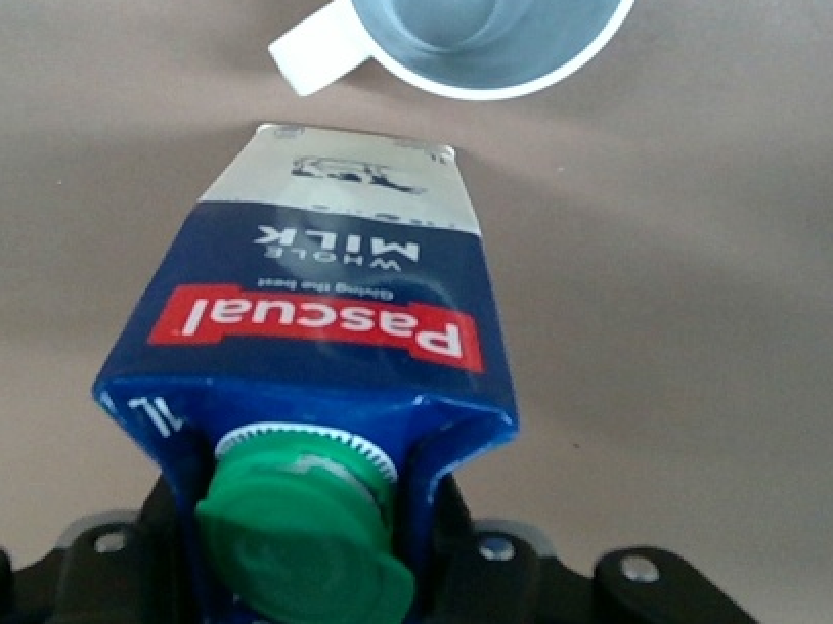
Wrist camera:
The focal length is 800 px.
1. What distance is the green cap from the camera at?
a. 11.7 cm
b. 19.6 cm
a
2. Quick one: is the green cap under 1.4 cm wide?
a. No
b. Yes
a
